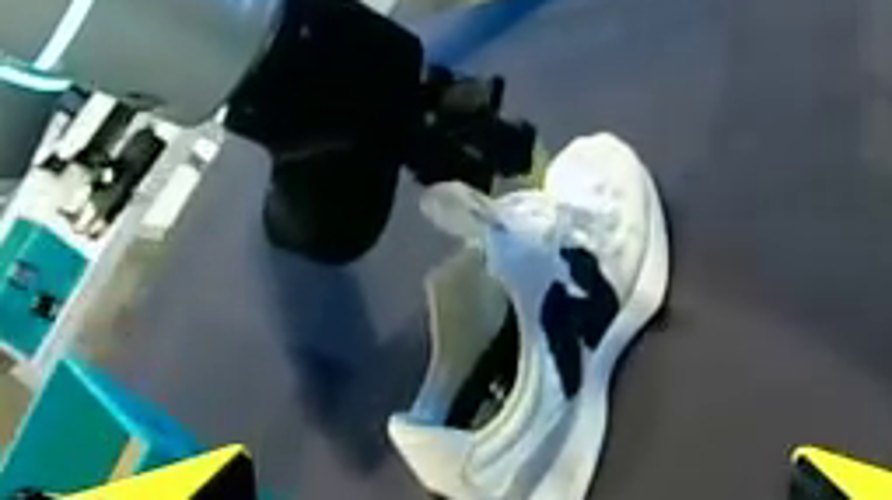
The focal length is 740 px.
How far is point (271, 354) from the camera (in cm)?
72.7
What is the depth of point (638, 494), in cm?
40.8
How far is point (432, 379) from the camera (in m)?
0.443
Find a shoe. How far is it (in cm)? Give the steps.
Position in the image: (557, 277)
Endpoints: (429, 306), (633, 337)
Apparent size = √((633 - 429)² + (337 - 306)²) = 206 px
Physical size ≈ 13.2 cm
Depth = focal length × physical size / apparent size = 740 × 13.2 / 206 = 47.4 cm
